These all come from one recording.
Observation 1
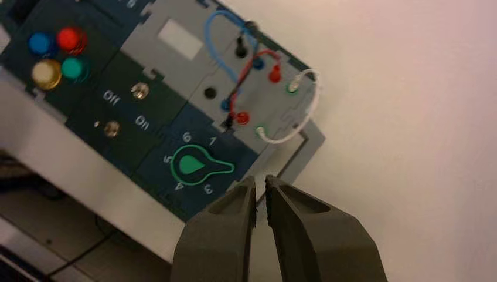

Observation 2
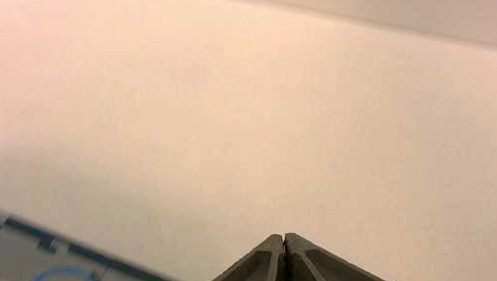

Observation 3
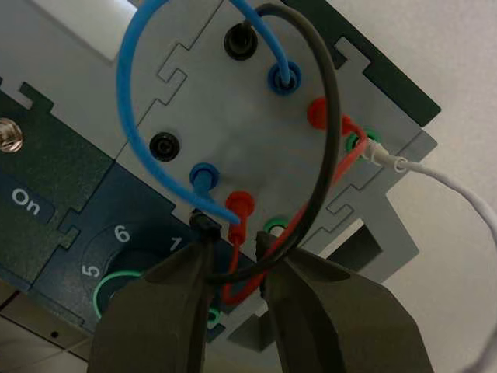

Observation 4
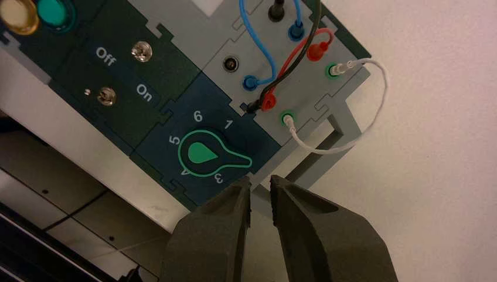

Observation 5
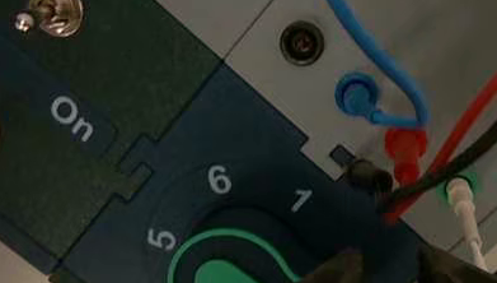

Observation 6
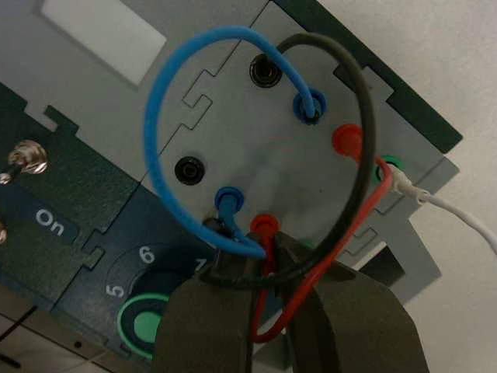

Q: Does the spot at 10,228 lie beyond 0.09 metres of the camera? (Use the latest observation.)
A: Yes
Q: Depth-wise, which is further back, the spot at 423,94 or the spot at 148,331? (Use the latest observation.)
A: spot at 423,94
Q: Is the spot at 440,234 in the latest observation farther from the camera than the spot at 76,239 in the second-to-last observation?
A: Yes
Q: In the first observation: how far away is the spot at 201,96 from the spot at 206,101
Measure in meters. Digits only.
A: 0.007
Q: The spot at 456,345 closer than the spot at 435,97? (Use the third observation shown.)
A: No
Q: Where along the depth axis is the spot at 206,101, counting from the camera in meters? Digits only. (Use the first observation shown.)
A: 0.274
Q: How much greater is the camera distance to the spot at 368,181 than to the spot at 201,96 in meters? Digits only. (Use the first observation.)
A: 0.077
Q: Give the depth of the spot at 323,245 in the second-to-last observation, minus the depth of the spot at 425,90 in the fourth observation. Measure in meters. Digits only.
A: -0.110
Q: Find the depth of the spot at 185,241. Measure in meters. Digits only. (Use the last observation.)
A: 0.169
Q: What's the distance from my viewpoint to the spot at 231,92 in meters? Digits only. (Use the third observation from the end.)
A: 0.222
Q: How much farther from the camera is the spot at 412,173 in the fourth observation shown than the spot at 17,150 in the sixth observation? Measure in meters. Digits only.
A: 0.164
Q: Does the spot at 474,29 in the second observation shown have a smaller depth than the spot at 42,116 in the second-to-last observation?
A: No
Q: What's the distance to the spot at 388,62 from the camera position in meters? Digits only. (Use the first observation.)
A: 0.352
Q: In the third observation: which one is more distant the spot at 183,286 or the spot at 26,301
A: spot at 26,301
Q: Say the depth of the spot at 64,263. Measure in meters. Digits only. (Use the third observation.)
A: 0.176
